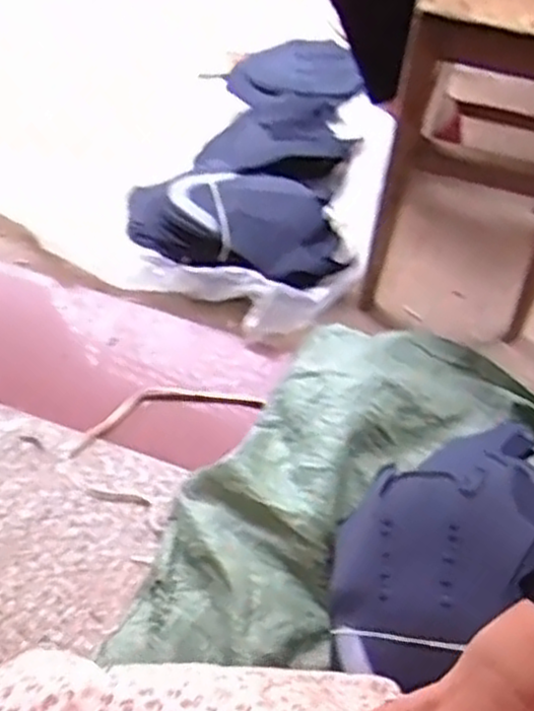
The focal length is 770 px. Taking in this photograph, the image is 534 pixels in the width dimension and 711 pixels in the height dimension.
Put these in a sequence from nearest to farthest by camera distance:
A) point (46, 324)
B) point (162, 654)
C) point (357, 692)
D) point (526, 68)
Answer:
1. point (357, 692)
2. point (162, 654)
3. point (526, 68)
4. point (46, 324)

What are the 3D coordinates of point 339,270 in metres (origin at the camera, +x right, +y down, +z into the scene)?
(0.111, -0.126, 1.178)

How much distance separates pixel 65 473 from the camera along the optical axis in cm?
96.5

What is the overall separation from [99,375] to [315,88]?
0.78 meters

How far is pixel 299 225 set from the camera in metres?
1.15

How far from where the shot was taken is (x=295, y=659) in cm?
79.8

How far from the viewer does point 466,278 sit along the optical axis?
4.068 feet

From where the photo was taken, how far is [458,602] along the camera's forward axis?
2.168ft

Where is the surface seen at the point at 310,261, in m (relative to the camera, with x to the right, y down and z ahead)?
(0.064, -0.134, 1.133)

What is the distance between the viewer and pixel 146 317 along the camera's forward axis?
1113 millimetres

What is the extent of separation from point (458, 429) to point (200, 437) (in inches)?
13.40

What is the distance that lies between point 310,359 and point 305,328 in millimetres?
108

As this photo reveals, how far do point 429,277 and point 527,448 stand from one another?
1.387ft

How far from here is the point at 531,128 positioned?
1.47 metres

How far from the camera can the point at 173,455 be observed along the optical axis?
3.432ft

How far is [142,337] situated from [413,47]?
0.51 meters

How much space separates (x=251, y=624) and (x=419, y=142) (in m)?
0.60

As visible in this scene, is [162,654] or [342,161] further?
[342,161]

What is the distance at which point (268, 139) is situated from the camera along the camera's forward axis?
139.9 cm

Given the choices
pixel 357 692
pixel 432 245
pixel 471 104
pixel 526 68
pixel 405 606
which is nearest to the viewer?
pixel 357 692

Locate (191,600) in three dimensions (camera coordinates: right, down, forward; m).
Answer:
(-0.082, 0.268, 0.827)

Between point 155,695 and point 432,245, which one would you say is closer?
point 155,695

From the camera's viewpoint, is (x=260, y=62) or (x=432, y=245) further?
(x=260, y=62)
